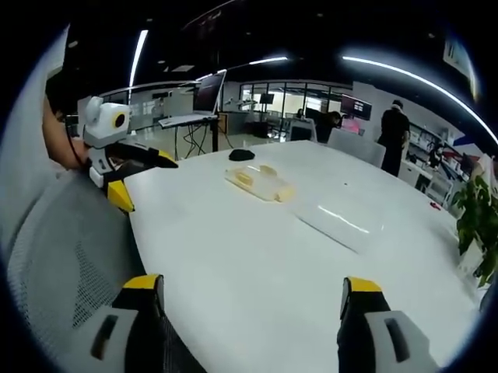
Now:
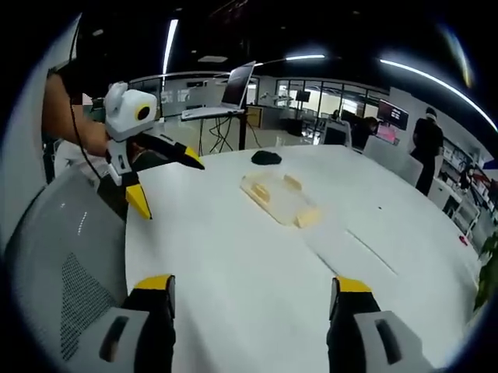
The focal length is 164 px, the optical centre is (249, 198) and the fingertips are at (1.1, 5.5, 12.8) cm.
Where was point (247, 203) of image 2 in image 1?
[232, 190]
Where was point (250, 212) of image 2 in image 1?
[236, 196]
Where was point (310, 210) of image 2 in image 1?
[287, 189]
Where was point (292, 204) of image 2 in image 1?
[271, 186]
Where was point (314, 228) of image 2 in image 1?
[292, 202]
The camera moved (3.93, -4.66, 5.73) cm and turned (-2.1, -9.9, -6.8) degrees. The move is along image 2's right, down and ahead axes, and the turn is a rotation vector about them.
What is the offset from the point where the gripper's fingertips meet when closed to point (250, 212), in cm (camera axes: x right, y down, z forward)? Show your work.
In image 1: (236, 196)
Lens distortion: small
Corrected for the turn = (236, 196) rotated by (2.1, 9.9, 6.8) degrees = (265, 190)
Disparity in y = 190 - 212 = -22 px
Pixels from centre = 190 - 198 = -8 px
Depth = (focal length * move down - pixels from centre * move ahead) / disparity = (164 * (-4.66) - (-8) * 5.73) / (-22) = (-764.24 - (-45.84)) / (-22) = -718.4 / (-22) = 32.7 cm
Right of the camera = (x - centre x) * depth / focal length = (250 - 249) * 32.7 / 164 = 0.2 cm
Down from the camera = (y - centre y) * depth / focal length = (212 - 198) * 32.7 / 164 = 2.8 cm
Offset = (right, down, depth) - fingertips = (0.2, 2.8, 32.7) - (1.1, 5.5, 12.8) = (-0.9, -2.7, 19.9) cm
If I closed now, would that point be between the fingertips? no
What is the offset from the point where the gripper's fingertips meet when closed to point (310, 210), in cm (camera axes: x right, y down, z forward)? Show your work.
In image 1: (287, 189)
Lens distortion: small
Corrected for the turn = (287, 189) rotated by (2.1, 9.9, 6.8) degrees = (320, 189)
Disparity in y = 189 - 210 = -21 px
Pixels from centre = 189 - 198 = -9 px
Depth = (focal length * move down - pixels from centre * move ahead) / disparity = (164 * (-4.66) - (-9) * 5.73) / (-21) = (-764.24 - (-51.57)) / (-21) = -712.67 / (-21) = 33.9 cm
Right of the camera: about 13.2 cm
Down from the camera: about 2.7 cm
Offset = (right, down, depth) - fingertips = (13.2, 2.7, 33.9) - (1.1, 5.5, 12.8) = (12.1, -2.8, 21.1) cm
If I closed now, would that point be between the fingertips? no
